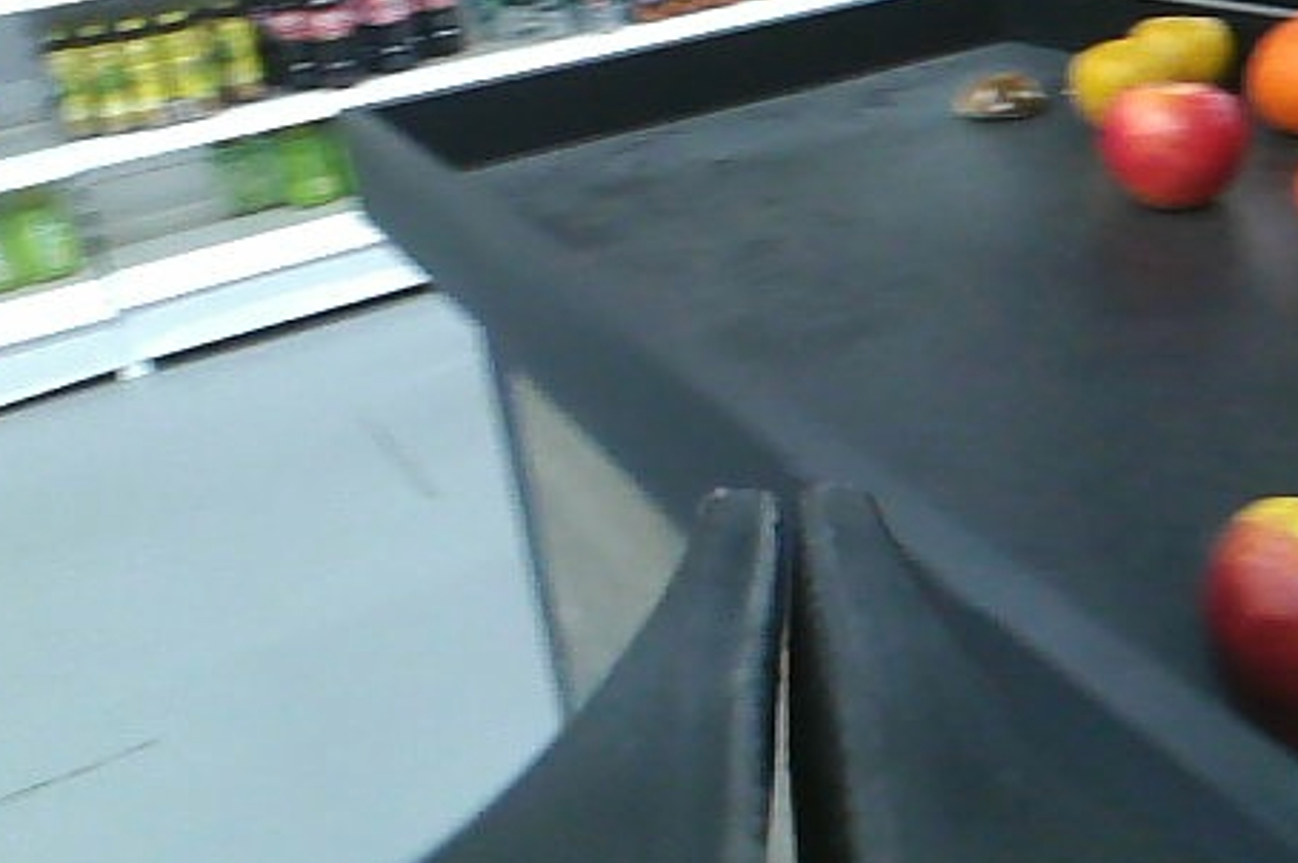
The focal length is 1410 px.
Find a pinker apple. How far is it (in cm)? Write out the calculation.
Location: (1173, 135)
Endpoints: (1102, 145), (1247, 145)
Size in pixels = 1247 - 1102 = 145 px
Physical size ≈ 9.7 cm
Distance = focal length × physical size / size in pixels = 1410 × 9.7 / 145 = 94.3 cm
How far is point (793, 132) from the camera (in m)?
1.275
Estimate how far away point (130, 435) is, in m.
2.413
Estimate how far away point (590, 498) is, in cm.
113.1
